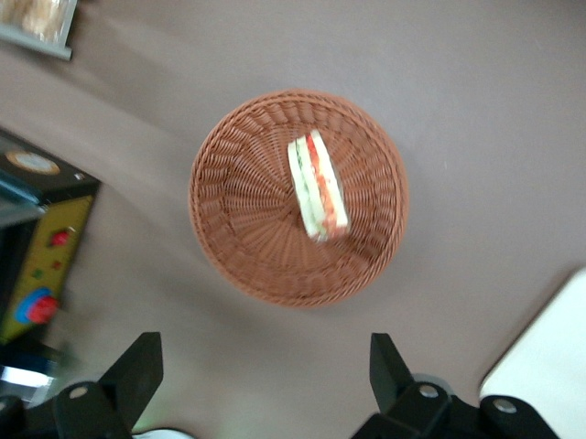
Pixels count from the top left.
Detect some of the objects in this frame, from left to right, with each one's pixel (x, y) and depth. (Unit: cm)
black yellow control box: [46, 201]; 43.8 cm
brown wicker basket: [244, 212]; 52.2 cm
wrapped sandwich: [318, 189]; 41.9 cm
white board: [545, 368]; 54.1 cm

